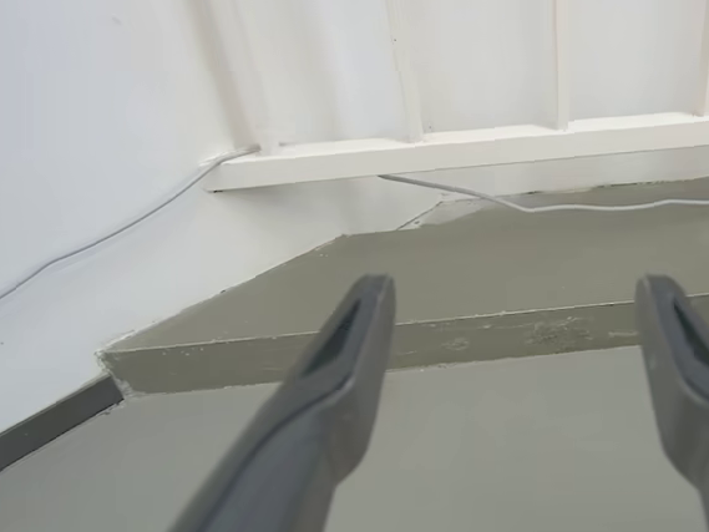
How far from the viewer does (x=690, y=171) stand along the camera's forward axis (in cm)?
98.0

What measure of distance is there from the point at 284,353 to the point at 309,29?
1.442 feet

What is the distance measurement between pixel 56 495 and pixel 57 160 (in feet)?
1.253

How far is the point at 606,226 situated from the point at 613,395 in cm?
29.7

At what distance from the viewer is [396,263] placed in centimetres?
90.9

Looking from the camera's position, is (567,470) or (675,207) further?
(675,207)

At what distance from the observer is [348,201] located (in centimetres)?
99.4

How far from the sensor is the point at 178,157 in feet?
2.685

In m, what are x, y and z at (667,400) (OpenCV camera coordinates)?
(0.047, 0.021, 0.086)

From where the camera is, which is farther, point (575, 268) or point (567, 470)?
point (575, 268)

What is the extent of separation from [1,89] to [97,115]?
91mm

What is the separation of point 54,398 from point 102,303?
13.4 cm

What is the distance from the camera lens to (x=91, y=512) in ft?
2.455

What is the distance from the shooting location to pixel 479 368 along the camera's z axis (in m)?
0.792

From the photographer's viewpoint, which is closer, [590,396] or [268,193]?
[590,396]

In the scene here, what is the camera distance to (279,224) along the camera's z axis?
0.947 meters

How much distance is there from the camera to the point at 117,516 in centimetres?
73.6

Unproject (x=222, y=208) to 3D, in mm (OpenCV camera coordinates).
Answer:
(-173, -78, 881)

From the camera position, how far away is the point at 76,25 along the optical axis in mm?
706

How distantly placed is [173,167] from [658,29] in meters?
0.735

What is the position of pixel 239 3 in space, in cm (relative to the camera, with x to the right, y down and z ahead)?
(-13.0, -30.6, 74.7)
